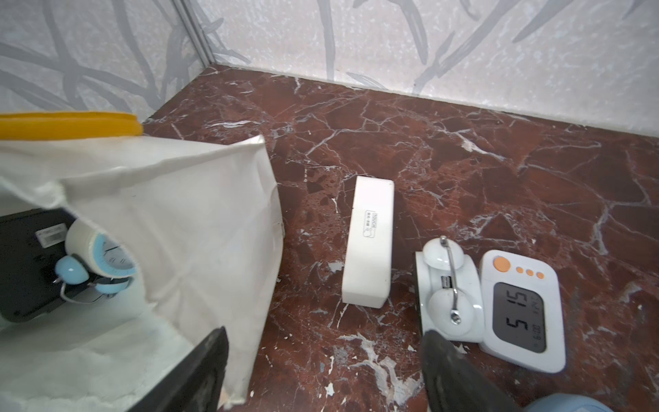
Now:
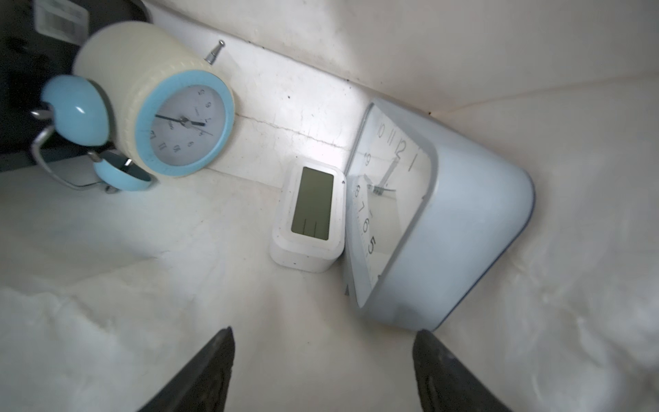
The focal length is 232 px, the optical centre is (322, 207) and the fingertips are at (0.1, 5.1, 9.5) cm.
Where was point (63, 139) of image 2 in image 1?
[71, 285]
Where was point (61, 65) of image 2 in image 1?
[60, 253]
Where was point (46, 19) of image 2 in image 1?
[46, 240]
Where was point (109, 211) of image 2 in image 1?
[112, 305]
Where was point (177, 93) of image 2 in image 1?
[105, 238]
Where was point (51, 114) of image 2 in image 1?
[61, 277]
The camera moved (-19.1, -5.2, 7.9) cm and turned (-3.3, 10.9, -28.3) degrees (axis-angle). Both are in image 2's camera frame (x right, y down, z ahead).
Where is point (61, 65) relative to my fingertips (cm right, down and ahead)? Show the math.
Match in image 1: (60, 253)
Lens distortion: small
With the camera's turn undone = (60, 253) rotated by (3.3, -10.9, 28.3) degrees = (-55, 69)
Disparity in x = -55 - 61 = -116 px
Pixels from centre = -55 - 322 = -377 px
Depth = (focal length * move right - pixels from centre * move ahead) / disparity = (232 * (-19.1) - (-377) * 7.9) / (-116) = (-4431.2 - (-2978.3)) / (-116) = -1452.9 / (-116) = 12.5 cm
Right of the camera ≈ -14.1 cm
Down from the camera ≈ -7.2 cm
Offset = (right, down, depth) - fingertips = (-14.1, -7.2, 12.5) - (0.1, 5.1, 9.5) = (-14.2, -12.3, 3.0) cm
Would the fingertips close on that exact spot? no
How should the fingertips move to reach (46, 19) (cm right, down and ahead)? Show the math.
Match in image 1: (46, 240)
Lens distortion: small
With the camera's turn undone = (46, 240) rotated by (3.3, -10.9, 28.3) degrees = (-69, 43)
Disparity in x = -69 - 46 = -115 px
Pixels from centre = -69 - 322 = -391 px
Depth = (focal length * move right - pixels from centre * move ahead) / disparity = (232 * (-19.1) - (-391) * 7.9) / (-115) = (-4431.2 - (-3088.9)) / (-115) = -1342.3 / (-115) = 11.7 cm
Right of the camera ≈ -13.9 cm
Down from the camera ≈ -8.9 cm
Offset = (right, down, depth) - fingertips = (-13.9, -8.9, 11.7) - (0.1, 5.1, 9.5) = (-14.0, -14.0, 2.2) cm
Would the fingertips close on that exact spot? no
